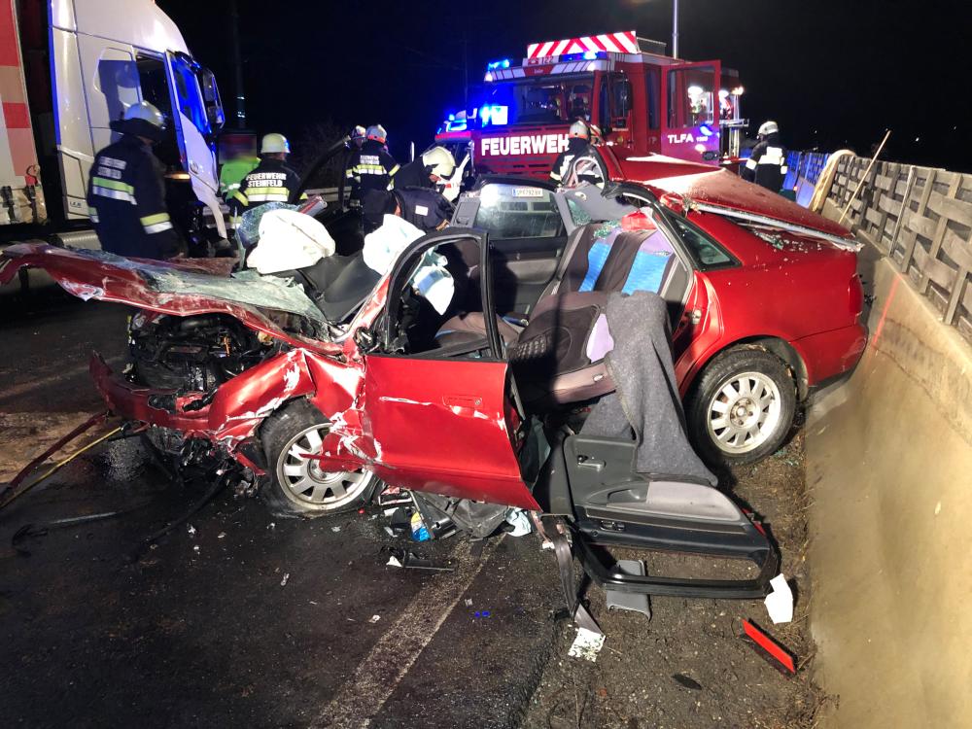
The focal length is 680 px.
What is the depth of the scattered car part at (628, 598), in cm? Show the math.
Opposite edges: (628, 559), (628, 611)
Actual size ≈ 22.7 cm
Apparent size = 611 − 559 = 52 px
Depth = focal length × actual size / apparent size = 680 × 22.7 / 52 = 296.8 cm
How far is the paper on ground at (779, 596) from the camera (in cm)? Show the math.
Opposite edges: (778, 574), (788, 623)
Actual size ≈ 20.9 cm
Apparent size = √((788 − 778)² + (623 − 574)²) = 50 px
Depth = focal length × actual size / apparent size = 680 × 20.9 / 50 = 284.2 cm
